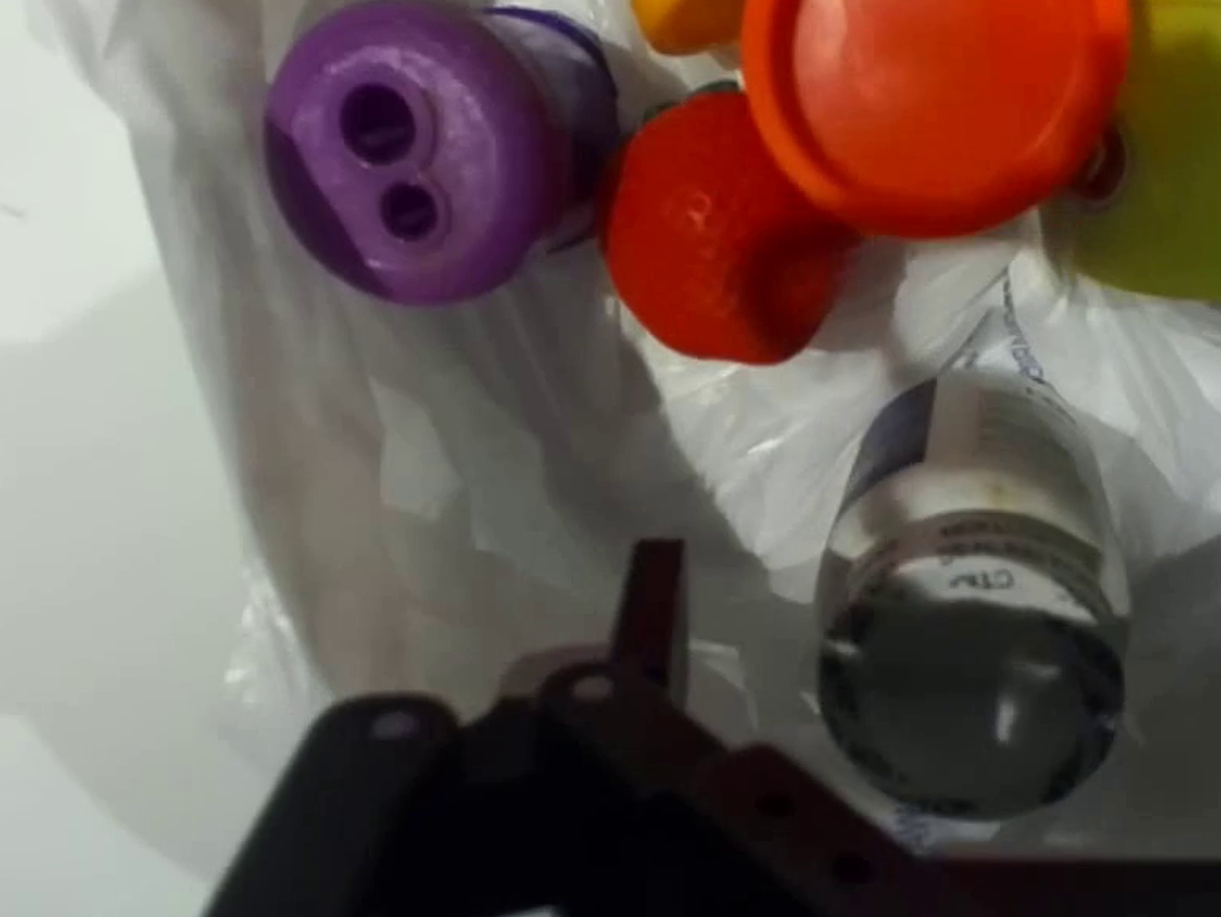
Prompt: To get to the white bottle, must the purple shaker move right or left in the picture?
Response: right

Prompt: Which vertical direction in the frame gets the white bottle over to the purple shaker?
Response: up

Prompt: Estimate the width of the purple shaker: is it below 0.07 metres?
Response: yep

